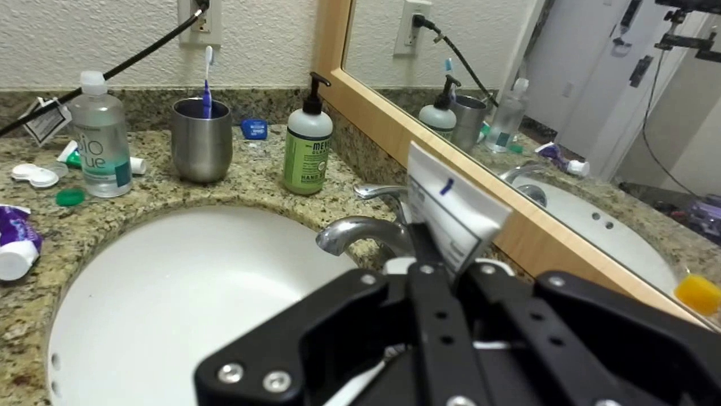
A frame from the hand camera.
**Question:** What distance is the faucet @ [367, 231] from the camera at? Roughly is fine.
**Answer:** 494 mm

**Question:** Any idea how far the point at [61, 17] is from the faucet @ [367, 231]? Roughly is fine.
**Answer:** 567 mm

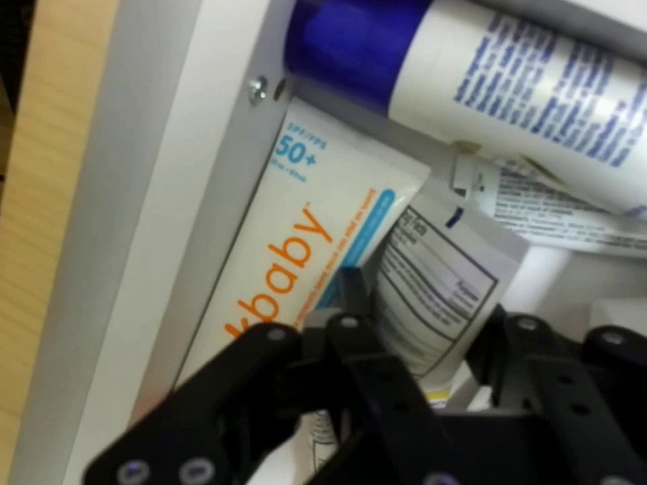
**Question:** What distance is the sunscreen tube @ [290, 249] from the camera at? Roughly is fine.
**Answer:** 176 mm

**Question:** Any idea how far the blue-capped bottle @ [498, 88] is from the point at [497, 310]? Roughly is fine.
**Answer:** 59 mm

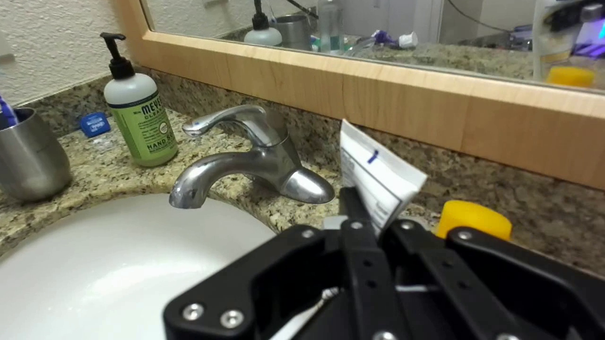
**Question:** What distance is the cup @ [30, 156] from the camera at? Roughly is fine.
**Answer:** 435 mm

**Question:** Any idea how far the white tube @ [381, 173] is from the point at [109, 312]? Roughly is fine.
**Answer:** 386 mm

